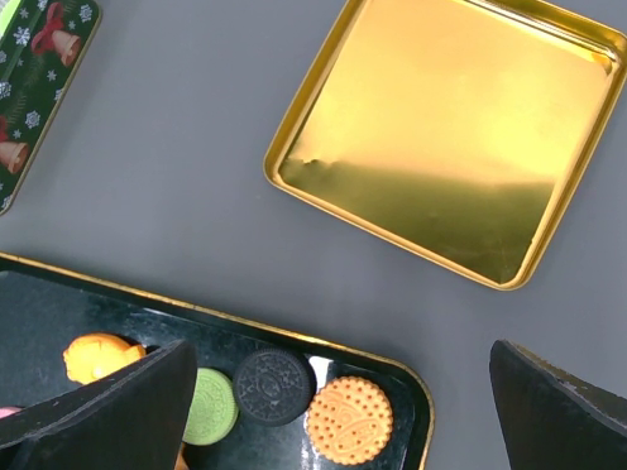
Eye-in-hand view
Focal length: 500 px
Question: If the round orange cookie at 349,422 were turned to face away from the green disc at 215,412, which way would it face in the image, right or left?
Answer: right

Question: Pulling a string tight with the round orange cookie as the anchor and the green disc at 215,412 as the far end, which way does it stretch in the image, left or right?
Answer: left

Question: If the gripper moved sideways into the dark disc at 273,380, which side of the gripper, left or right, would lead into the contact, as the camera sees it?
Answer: left

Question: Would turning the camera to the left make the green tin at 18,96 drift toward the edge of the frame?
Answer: no

